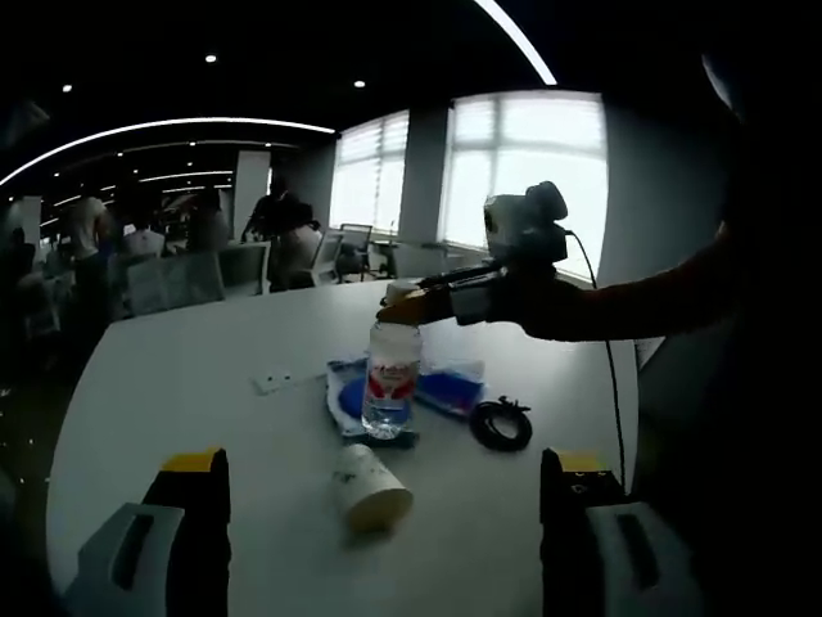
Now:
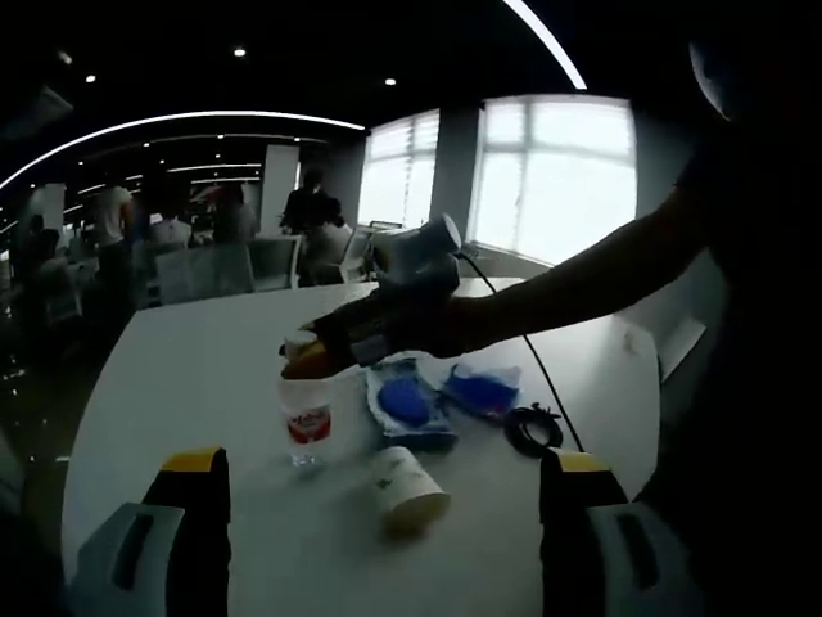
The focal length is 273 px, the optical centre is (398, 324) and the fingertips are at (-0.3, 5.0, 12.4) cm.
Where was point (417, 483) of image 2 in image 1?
[379, 479]
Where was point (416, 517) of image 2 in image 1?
[381, 513]
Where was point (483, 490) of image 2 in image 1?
[448, 486]
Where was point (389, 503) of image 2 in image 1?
[352, 497]
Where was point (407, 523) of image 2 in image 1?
[373, 519]
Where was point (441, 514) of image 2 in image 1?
[404, 511]
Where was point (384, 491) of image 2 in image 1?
[347, 486]
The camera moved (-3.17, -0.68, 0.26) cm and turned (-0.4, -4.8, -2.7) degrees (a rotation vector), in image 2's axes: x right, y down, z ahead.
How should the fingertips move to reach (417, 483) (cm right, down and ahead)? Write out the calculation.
Same point in image 1: (379, 479)
Lens distortion: too large to triangulate
Depth by eye ≈ 23.1 cm
Right of the camera ≈ 1.9 cm
Down from the camera ≈ 15.3 cm
Offset = (right, down, depth) - fingertips = (1.9, 15.3, 23.1) - (-0.3, 5.0, 12.4) = (2.2, 10.3, 10.7) cm
Would the fingertips close on that exact spot? no
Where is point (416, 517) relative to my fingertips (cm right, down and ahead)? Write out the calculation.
Same point in image 1: (381, 513)
Lens distortion: too large to triangulate
Depth by eye ≈ 22.9 cm
Right of the camera ≈ 1.9 cm
Down from the camera ≈ 19.8 cm
Offset = (right, down, depth) - fingertips = (1.9, 19.8, 22.9) - (-0.3, 5.0, 12.4) = (2.2, 14.8, 10.5) cm
Would the fingertips close on that exact spot? no
